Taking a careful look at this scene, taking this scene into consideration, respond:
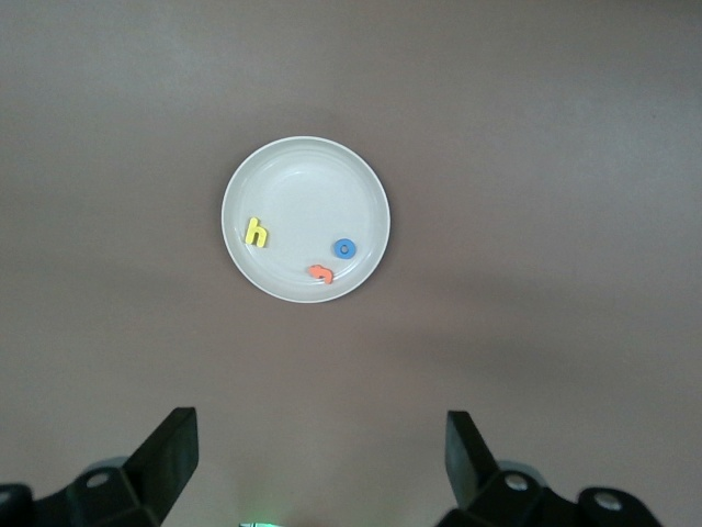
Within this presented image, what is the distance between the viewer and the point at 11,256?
53.7cm

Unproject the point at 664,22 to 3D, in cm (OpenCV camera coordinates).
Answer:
(34.7, -27.2, 47.2)

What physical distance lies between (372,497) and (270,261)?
0.382 metres

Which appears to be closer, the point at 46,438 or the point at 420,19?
the point at 420,19

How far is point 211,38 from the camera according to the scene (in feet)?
1.560

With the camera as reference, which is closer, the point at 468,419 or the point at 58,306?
the point at 468,419

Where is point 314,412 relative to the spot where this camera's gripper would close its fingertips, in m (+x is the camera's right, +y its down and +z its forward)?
(-0.044, 0.144, 0.425)

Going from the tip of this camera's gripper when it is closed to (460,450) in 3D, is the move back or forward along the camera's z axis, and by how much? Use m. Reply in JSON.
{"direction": "back", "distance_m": 0.036}

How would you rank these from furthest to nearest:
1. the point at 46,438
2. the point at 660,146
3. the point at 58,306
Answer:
1. the point at 46,438
2. the point at 58,306
3. the point at 660,146

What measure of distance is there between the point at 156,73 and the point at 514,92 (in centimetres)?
41.5

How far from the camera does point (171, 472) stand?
0.127m

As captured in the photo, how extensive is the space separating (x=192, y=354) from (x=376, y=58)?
43.8cm

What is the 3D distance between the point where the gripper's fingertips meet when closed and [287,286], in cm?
37.9

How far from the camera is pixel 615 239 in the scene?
0.530 m

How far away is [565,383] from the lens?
0.577 m

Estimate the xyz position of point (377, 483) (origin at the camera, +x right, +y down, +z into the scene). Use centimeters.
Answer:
(3.5, 31.8, 61.6)

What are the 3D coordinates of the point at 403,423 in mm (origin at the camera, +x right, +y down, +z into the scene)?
(69, 221, 592)

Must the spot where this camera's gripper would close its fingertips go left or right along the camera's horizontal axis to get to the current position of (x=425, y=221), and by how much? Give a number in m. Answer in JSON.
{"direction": "right", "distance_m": 0.099}

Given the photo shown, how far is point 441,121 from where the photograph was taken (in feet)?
1.630

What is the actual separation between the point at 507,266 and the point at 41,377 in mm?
644

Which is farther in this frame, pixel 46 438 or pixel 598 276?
pixel 46 438

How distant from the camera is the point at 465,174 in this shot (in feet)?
1.678

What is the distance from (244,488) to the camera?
2.030 ft

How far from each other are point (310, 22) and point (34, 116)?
0.344 metres

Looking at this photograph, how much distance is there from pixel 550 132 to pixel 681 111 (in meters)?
0.155

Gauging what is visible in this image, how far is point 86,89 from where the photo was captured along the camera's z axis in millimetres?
489

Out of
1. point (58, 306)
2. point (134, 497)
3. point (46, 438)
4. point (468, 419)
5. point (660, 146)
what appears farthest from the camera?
point (46, 438)
